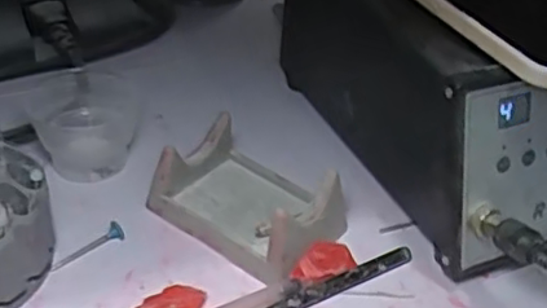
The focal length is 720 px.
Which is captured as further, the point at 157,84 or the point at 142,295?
the point at 157,84

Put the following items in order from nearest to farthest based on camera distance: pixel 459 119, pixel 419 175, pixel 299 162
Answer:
pixel 459 119 → pixel 419 175 → pixel 299 162

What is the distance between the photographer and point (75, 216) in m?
0.412

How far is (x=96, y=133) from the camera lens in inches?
17.74

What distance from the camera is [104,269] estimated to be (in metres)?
0.384

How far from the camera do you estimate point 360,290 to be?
37.9 cm

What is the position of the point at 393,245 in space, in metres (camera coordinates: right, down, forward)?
(0.068, 0.052, 0.409)

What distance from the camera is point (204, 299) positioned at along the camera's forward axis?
1.210 feet

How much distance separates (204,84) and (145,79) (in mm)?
42

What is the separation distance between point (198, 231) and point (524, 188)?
0.587ft

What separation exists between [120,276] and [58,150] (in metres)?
0.100

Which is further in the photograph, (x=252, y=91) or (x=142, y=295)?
(x=252, y=91)

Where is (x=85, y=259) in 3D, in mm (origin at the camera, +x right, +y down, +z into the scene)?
(-99, 56, 389)

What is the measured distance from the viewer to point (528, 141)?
37.2 cm

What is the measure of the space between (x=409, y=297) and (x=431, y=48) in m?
0.131

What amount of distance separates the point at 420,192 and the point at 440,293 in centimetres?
5.5

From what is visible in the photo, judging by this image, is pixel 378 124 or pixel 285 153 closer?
pixel 378 124

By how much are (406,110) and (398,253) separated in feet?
0.258

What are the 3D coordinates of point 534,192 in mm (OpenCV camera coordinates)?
(141, 21, 384)

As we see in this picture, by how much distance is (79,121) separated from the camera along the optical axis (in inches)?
17.69

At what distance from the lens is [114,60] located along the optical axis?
537mm

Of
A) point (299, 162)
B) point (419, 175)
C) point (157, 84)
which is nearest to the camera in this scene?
point (419, 175)

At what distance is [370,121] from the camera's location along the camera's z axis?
0.430 metres
